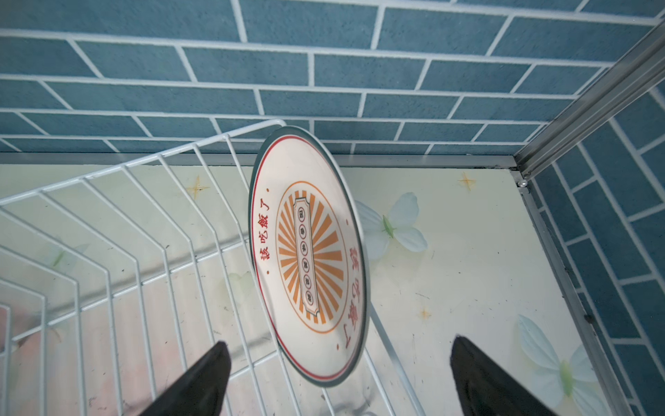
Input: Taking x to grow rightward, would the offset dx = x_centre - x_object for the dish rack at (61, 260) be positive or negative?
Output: positive
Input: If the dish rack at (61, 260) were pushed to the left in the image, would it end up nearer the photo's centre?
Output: no
